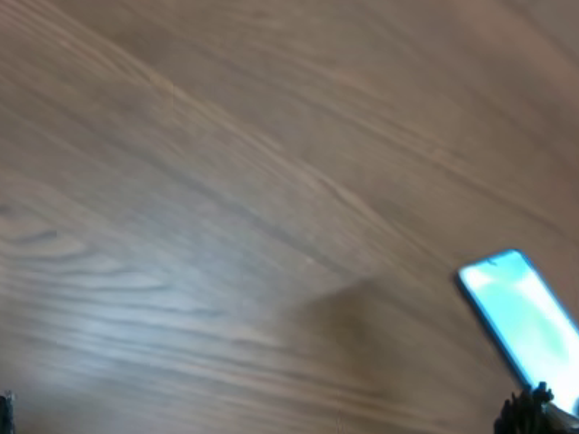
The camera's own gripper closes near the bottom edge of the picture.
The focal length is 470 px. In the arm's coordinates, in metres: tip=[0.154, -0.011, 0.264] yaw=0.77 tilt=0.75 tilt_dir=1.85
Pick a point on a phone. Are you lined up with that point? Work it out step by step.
Phone: at (549, 351)
Spot straight below the gripper: (89, 364)
Error right in the image: about 0.260 m
Error up in the image: about 0.012 m
Image right, in the arm's axes = (cos(yaw), sin(yaw)) = (cos(0.77), sin(0.77)) = (0.718, 0.696)
Image up, in the arm's axes = (-sin(yaw), cos(yaw)) = (-0.696, 0.718)
Move = error right * image right + error up * image up = 0.260 * (0.718, 0.696) + 0.012 * (-0.696, 0.718) = (0.178, 0.190) m
Target = tip + move = (0.154, -0.011) + (0.178, 0.190) = (0.332, 0.179) m
Distance to move = sqrt(0.178^2 + 0.190^2) = 0.260 m
Lined up (within 0.02 m)? 0.260 >= 0.02, so no
